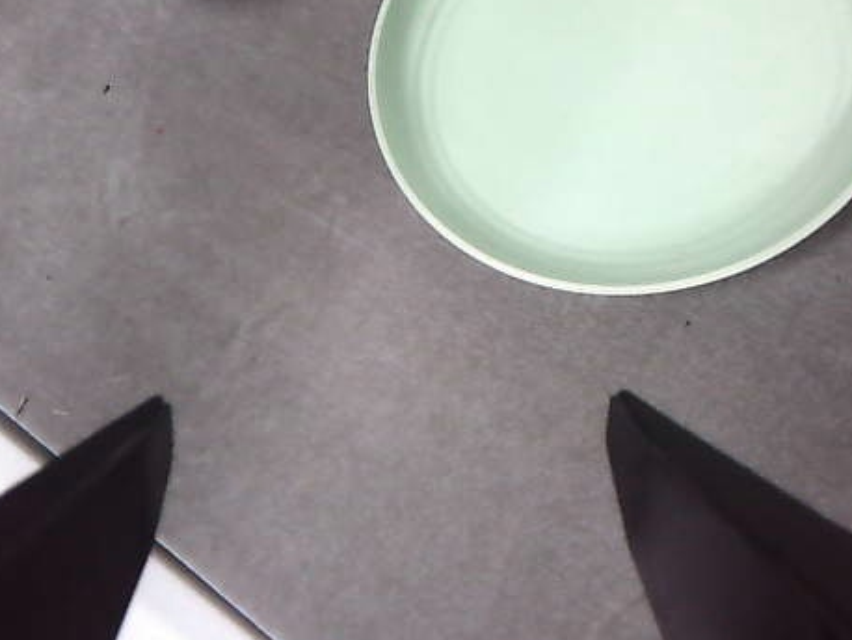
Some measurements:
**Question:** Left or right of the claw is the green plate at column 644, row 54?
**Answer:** right

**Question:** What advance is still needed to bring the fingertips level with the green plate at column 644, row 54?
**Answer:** 23.7 centimeters

